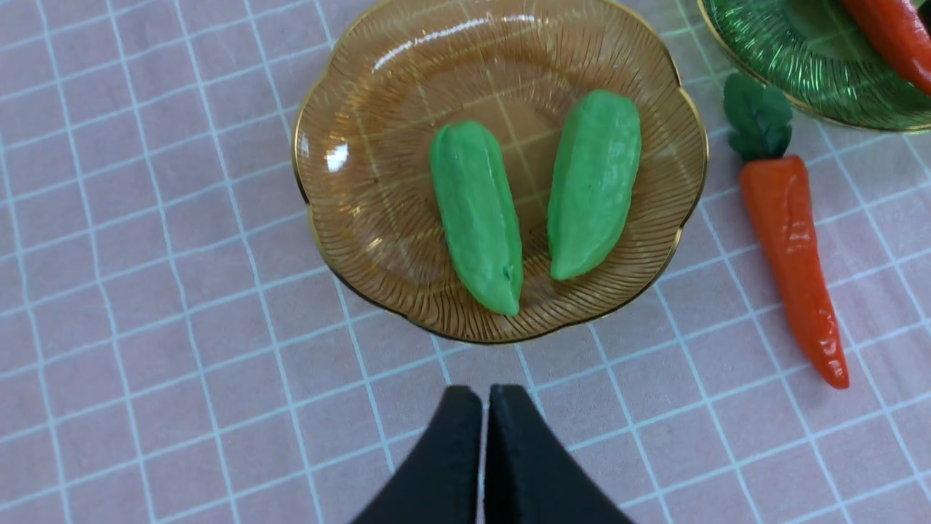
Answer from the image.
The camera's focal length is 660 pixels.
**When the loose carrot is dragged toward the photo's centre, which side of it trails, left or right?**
Right.

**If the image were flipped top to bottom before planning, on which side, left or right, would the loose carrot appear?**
Right.

